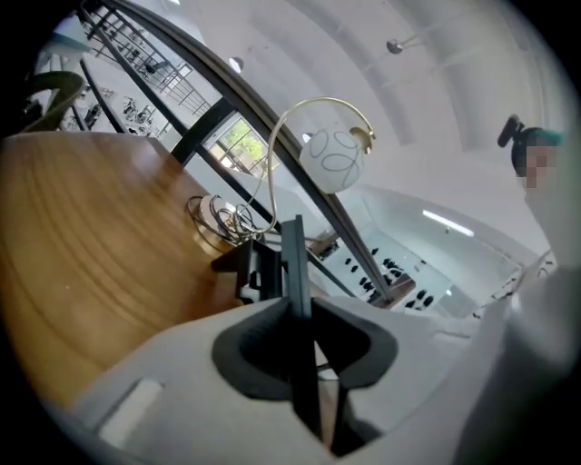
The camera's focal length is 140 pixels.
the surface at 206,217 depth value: 219 mm.
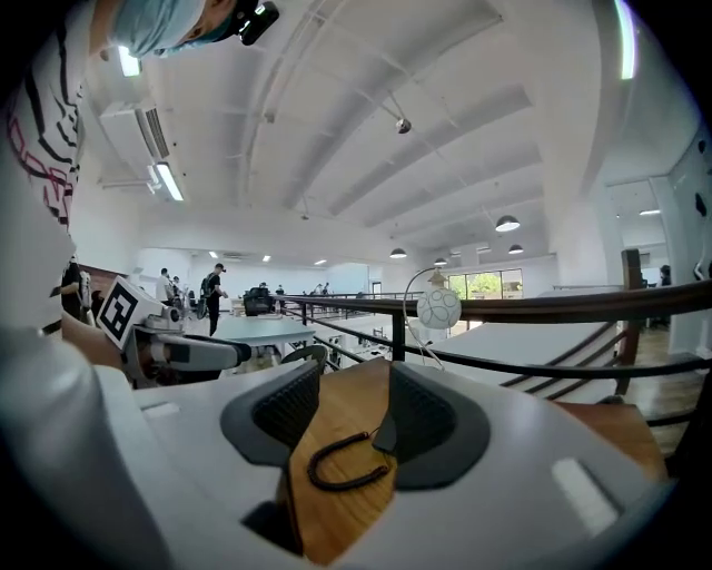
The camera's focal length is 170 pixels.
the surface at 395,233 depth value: 5950 mm.
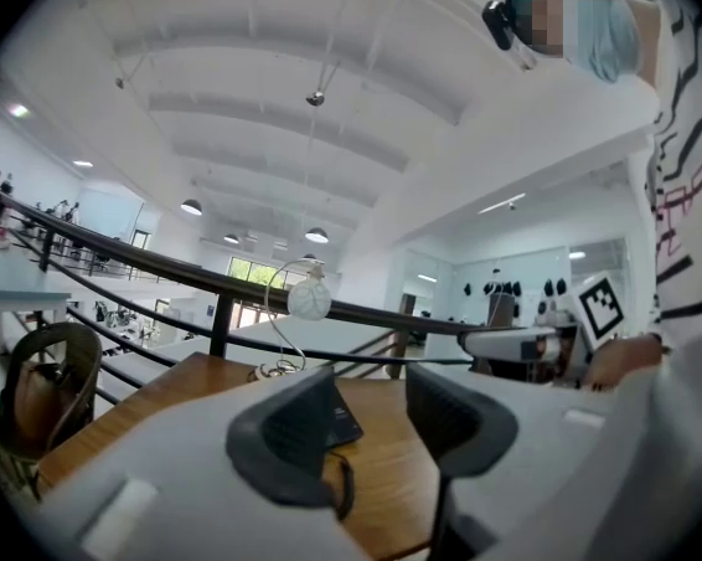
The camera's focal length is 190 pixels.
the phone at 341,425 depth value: 354 mm.
